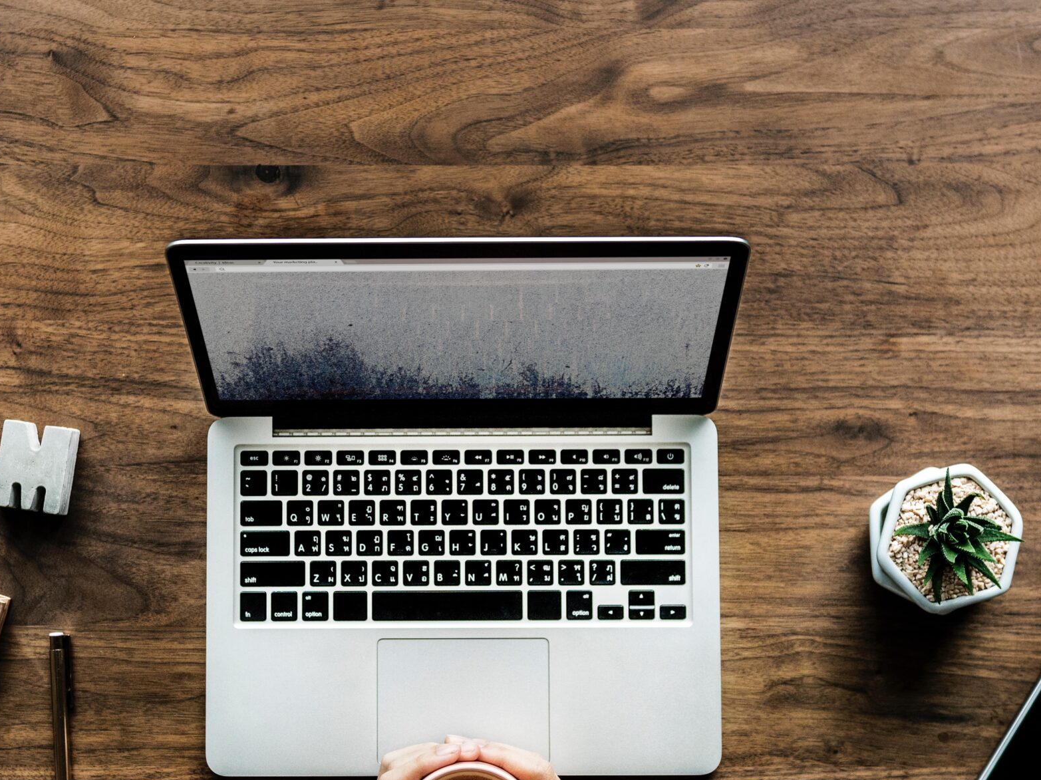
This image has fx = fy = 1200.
1. Camera-to-silver laptop range (centimetres)? Answer in a sentence.
I'd say 72.0 centimetres.
2. Determine whether the laptop keyboard is located at a distance greater than 60 centimetres from the camera. Answer yes or no.
Yes
3. So how far away from us is the gold pen in this picture (centimetres)? Tell me briefly.
Depth: 73.4 centimetres.
4. How far away does pixel (170, 656) sit from the point where this was shot (centimetres)? Tell me briefly.
Maybe 74.6 centimetres.
5. depth of pixel (674, 0)
Measure in centimetres. Tell me briefly.
76.9 centimetres, roughly.
6. How far does the camera sit from pixel (428, 395) (centimetres)? Tell me briefly.
Estimated at 71.7 centimetres.
7. Depth estimate for pixel (598, 733), please. Measure in centimetres. Tell me briefly.
About 72.2 centimetres.
